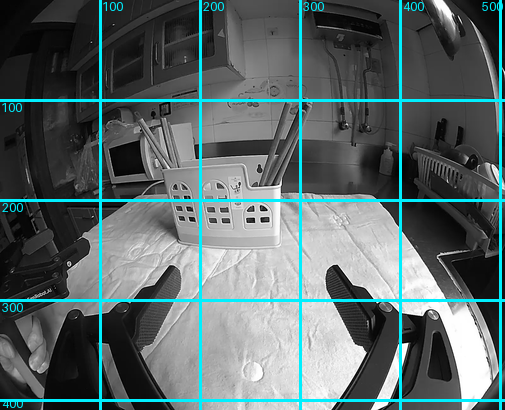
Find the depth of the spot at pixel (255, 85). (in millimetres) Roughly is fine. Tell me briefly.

Its depth is about 880 mm.

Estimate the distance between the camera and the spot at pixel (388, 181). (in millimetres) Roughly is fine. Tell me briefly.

Somewhere near 691 mm.

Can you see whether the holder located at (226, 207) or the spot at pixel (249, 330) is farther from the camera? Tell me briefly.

The holder located at (226, 207) is farther.

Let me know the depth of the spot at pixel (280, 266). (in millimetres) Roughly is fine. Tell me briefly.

That's 284 mm.

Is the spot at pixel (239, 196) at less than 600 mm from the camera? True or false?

true

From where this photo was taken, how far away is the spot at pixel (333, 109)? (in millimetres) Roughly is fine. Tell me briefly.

864 mm from the camera.

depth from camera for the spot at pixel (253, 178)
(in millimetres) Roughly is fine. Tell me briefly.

332 mm or so.

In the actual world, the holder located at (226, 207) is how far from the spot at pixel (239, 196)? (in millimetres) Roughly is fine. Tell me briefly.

29 mm

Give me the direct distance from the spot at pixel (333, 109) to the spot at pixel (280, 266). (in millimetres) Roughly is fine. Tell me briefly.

The distance is about 949 mm.

